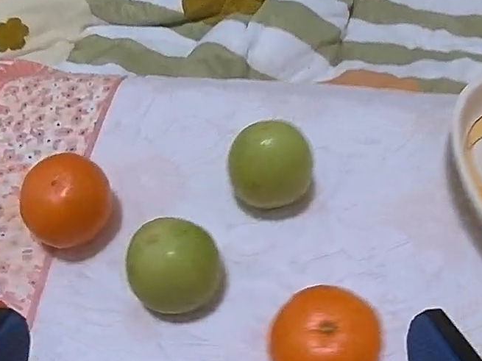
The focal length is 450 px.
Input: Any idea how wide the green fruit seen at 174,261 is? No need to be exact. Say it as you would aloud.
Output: Fifty millimetres.
